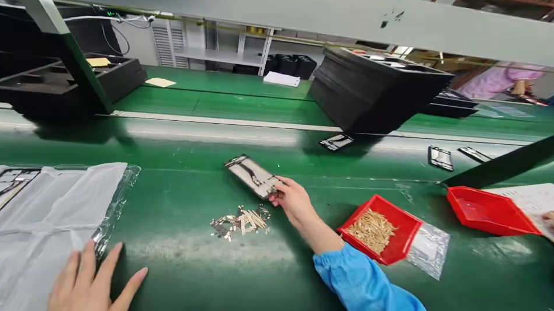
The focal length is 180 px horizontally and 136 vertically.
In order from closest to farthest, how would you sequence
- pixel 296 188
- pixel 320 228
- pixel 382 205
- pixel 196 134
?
1. pixel 320 228
2. pixel 296 188
3. pixel 382 205
4. pixel 196 134

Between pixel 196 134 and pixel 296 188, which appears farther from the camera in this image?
pixel 196 134

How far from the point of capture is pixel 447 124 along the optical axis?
1.205m

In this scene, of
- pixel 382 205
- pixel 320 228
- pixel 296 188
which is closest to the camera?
pixel 320 228

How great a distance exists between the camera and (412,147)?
87.6 centimetres

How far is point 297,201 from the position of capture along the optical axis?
1.248ft

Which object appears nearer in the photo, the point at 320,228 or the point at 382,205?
the point at 320,228

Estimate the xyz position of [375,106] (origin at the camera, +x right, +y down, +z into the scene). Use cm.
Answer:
(35.6, -24.4, 72.3)

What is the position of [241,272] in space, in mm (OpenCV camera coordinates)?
(-67, 283, 343)

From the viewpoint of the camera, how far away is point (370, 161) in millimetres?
714

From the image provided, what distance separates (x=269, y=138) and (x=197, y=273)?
20.28 inches

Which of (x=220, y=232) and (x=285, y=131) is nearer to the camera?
(x=220, y=232)

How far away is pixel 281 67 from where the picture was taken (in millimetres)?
2218

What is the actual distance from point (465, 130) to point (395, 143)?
25.60 inches

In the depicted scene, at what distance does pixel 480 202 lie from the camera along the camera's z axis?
2.117ft

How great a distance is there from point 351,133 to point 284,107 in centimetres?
33.5

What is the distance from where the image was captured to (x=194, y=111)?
2.252ft

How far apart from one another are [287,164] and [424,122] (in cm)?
99.7

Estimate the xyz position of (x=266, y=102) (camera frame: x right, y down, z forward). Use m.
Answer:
(-0.059, -0.357, 0.897)

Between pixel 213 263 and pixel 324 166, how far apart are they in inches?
17.80

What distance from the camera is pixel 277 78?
1137 millimetres

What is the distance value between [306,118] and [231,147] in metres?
0.445

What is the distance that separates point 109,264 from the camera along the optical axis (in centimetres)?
27.1
